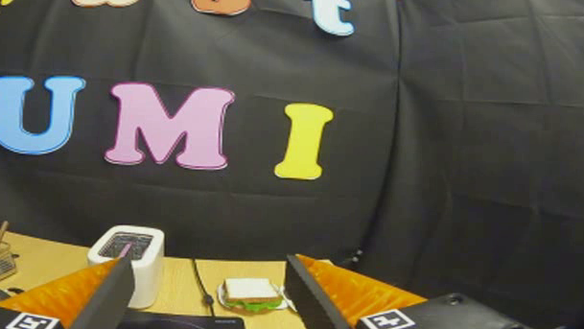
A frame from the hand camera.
Question: How do the point at (x=302, y=239) and the point at (x=233, y=62) compare, which is closer to the camera?
Answer: the point at (x=233, y=62)

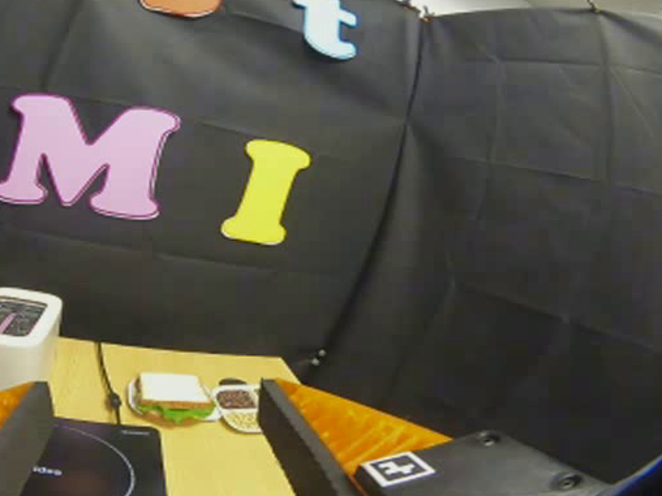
Question: How do the point at (x=291, y=465) and the black induction cooktop at (x=94, y=494) compare, which is closer to the camera?
Answer: the point at (x=291, y=465)

